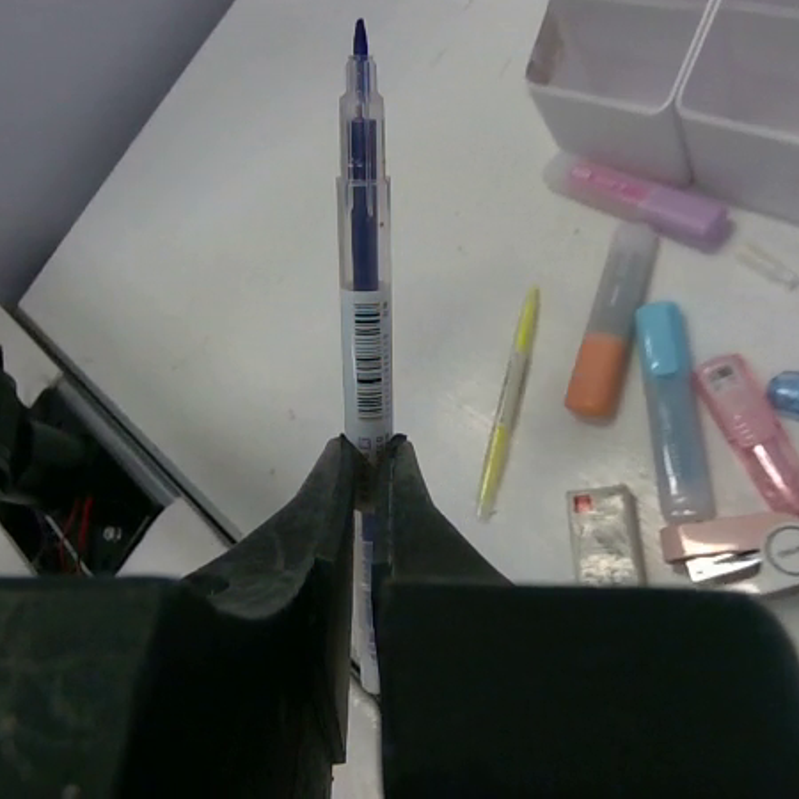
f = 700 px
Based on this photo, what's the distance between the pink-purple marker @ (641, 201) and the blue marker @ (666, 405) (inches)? 4.9
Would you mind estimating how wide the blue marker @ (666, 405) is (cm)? 2.4
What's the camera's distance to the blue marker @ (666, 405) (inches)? 13.8
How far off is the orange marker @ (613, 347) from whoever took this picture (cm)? 37.4
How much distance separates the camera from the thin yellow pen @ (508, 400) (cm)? 40.4
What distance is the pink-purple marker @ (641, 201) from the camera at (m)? 0.397
